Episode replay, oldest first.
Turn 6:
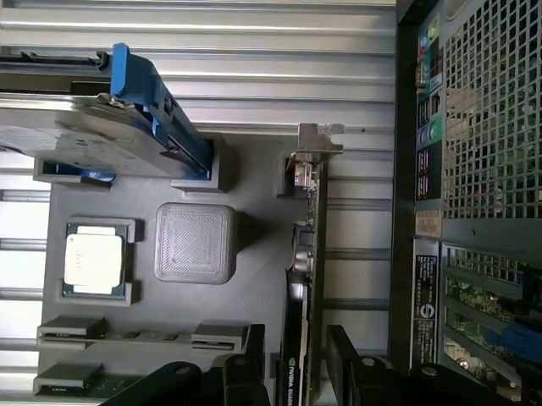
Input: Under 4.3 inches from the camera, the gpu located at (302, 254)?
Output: No
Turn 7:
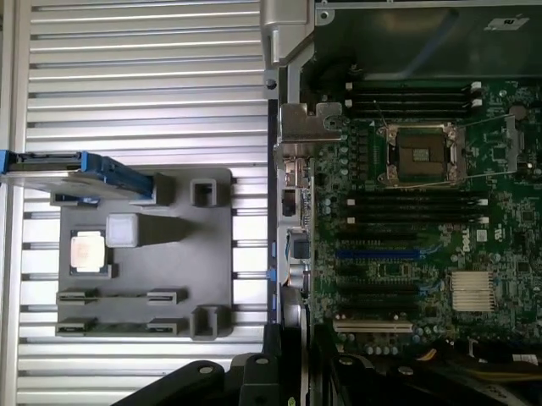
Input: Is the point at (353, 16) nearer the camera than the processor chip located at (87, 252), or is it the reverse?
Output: The point at (353, 16)
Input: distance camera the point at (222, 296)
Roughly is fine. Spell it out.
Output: Sixteen inches
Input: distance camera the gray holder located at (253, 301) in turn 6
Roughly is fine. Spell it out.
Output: Ten inches
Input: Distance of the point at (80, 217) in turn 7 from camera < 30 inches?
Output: Yes
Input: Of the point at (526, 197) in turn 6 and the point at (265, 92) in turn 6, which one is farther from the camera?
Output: The point at (265, 92) in turn 6
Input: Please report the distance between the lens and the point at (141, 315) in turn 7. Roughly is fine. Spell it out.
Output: Sixteen inches
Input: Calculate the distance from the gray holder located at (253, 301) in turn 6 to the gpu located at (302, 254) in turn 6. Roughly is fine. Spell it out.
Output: Three inches
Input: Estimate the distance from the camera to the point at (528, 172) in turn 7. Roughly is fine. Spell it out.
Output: Fifteen inches
